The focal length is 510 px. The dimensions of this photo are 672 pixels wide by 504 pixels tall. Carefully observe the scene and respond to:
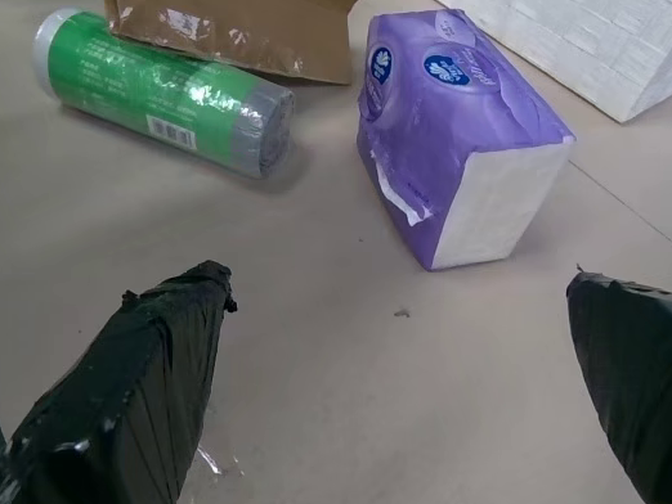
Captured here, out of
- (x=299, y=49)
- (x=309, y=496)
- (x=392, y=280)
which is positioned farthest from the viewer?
(x=299, y=49)

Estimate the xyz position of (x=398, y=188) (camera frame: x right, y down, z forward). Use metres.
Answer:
(0.034, -0.035, 0.278)

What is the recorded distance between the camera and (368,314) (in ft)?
0.83

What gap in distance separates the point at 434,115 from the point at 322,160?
10.0 cm

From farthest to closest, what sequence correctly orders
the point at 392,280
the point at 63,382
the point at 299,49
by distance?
1. the point at 299,49
2. the point at 392,280
3. the point at 63,382

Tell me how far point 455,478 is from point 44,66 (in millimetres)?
294

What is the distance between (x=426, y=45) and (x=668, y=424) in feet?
0.77

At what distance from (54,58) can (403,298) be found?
0.745 ft

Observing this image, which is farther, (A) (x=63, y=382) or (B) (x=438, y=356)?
(B) (x=438, y=356)

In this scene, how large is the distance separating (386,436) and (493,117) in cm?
14.8

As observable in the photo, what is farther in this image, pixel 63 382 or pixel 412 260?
pixel 412 260

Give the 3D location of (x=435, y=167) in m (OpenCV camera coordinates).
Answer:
(0.048, -0.040, 0.243)

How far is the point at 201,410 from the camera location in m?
0.09

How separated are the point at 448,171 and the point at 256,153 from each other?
10.1 cm

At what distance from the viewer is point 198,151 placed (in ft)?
0.93

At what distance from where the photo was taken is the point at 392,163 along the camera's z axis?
0.28 m

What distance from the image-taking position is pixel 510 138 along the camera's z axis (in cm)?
22.3

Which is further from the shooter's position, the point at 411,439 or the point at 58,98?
the point at 58,98

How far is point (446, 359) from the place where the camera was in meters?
0.24

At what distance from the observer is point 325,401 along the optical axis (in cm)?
21.9

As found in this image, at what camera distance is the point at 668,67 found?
400mm

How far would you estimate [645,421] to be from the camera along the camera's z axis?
0.241 ft

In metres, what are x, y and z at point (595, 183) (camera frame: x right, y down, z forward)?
(0.186, -0.049, 0.360)
